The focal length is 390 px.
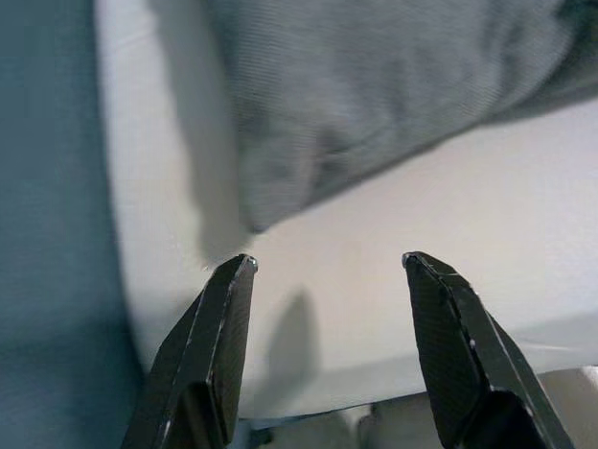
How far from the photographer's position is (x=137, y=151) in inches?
7.47

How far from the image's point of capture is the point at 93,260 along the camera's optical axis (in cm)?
16.7

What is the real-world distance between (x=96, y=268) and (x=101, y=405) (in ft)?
0.181

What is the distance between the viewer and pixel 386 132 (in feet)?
0.438

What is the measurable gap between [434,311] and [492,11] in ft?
0.325

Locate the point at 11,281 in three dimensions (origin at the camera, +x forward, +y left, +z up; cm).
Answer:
(12.8, 9.5, -1.9)

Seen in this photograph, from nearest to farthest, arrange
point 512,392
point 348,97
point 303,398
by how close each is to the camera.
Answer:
point 512,392
point 348,97
point 303,398

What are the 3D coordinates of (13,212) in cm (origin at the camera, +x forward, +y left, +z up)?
(13.7, 10.0, 0.4)

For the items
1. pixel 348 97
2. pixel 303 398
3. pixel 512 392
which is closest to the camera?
pixel 512 392

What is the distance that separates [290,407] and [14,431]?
0.093m

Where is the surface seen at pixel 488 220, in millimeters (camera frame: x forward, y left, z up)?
(156, -77, 2)

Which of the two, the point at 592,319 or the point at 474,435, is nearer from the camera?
the point at 474,435

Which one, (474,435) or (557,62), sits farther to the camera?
(557,62)

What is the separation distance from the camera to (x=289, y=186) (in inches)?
5.28

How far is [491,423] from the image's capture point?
68 millimetres

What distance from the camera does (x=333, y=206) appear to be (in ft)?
0.543

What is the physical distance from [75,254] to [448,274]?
14.4 cm

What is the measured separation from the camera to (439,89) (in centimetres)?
12.9

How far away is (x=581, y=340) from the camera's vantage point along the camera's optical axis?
0.149 m

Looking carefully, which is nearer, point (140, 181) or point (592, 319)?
point (592, 319)

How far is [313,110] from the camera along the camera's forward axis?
11.7 centimetres

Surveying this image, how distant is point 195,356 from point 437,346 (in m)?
0.051

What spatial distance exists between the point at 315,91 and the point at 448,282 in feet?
0.221
